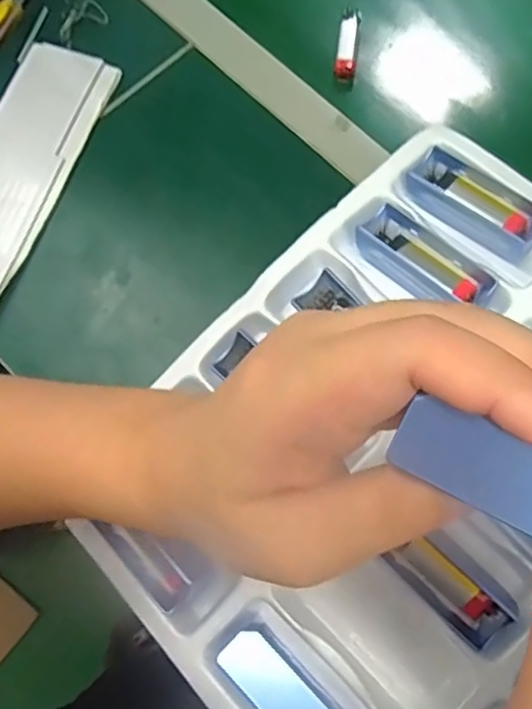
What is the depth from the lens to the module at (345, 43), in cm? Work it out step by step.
Edges: (353, 10), (342, 82)
Physical size across the line of sight ≈ 6.4 cm
Apparent size = √((353 − 342)² + (82 − 10)²) = 73 px
Focal length ≈ 620 px
Distance from the camera = focal length × physical size / apparent size = 620 × 6.4 / 73 = 54.4 cm
